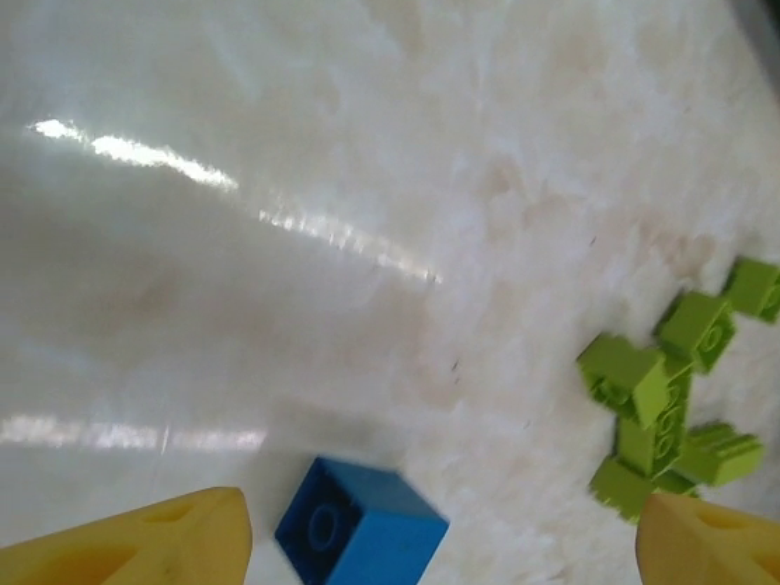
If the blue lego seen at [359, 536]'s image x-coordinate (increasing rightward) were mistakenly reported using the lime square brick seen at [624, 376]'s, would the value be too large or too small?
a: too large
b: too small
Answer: a
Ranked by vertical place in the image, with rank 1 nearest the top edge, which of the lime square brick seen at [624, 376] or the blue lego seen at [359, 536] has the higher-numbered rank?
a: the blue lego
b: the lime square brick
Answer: a
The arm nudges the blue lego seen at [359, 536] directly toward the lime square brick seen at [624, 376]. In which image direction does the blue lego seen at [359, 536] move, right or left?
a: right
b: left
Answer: a
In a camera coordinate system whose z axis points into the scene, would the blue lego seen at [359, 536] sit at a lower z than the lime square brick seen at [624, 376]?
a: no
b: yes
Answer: b
